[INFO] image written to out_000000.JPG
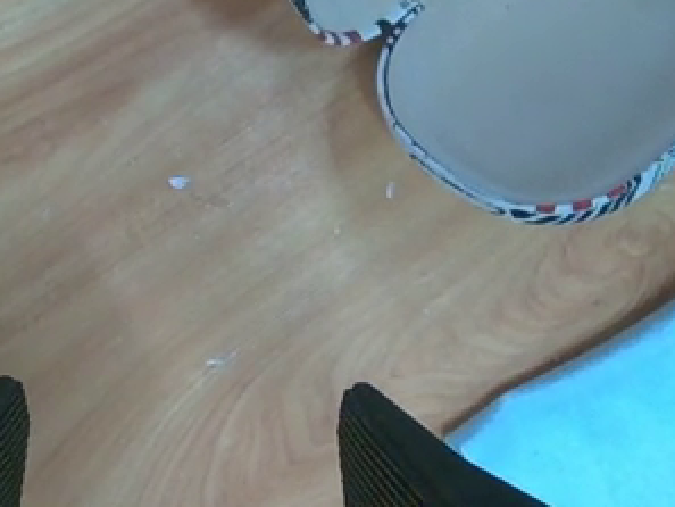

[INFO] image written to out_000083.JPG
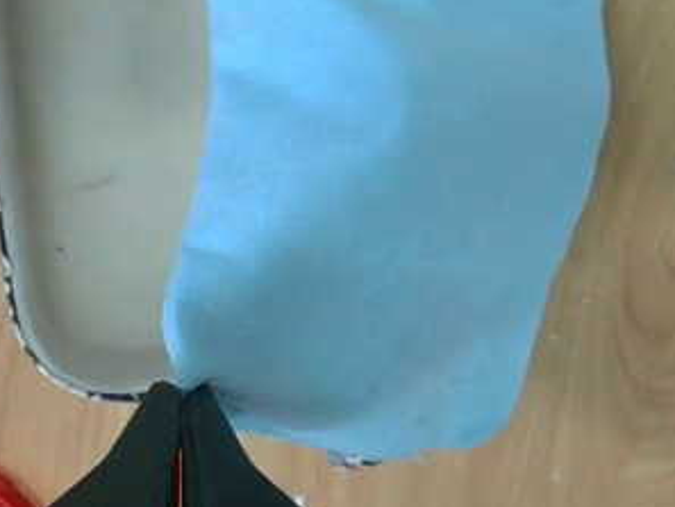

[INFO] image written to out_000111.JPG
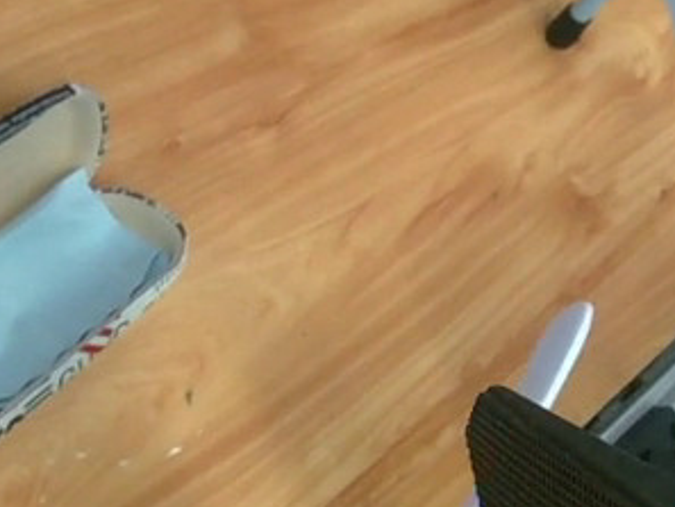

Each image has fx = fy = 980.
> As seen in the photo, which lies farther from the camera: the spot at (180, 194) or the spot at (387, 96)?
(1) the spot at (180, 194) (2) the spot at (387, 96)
(2) the spot at (387, 96)
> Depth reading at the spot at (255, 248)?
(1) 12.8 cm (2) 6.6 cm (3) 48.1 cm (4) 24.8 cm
(3) 48.1 cm
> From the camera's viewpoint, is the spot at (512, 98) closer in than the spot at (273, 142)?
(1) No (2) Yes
(1) No
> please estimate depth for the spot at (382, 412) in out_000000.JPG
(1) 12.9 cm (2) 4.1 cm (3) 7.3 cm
(1) 12.9 cm
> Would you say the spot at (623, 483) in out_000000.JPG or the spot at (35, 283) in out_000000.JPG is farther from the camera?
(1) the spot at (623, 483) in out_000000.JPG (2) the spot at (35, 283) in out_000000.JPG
(1) the spot at (623, 483) in out_000000.JPG
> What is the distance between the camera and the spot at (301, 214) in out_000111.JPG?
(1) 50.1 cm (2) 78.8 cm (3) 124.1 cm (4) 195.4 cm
(1) 50.1 cm
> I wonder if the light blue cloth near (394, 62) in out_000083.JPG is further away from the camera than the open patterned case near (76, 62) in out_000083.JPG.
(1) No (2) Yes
(1) No
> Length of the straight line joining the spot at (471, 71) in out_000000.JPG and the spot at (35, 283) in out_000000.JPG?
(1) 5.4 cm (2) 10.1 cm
(2) 10.1 cm
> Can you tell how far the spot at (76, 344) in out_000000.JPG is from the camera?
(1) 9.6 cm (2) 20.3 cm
(2) 20.3 cm
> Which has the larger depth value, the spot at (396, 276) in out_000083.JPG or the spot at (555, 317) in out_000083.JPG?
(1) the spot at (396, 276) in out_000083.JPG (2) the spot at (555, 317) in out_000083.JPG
(2) the spot at (555, 317) in out_000083.JPG
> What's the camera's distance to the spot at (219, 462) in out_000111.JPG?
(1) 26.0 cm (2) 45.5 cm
(2) 45.5 cm
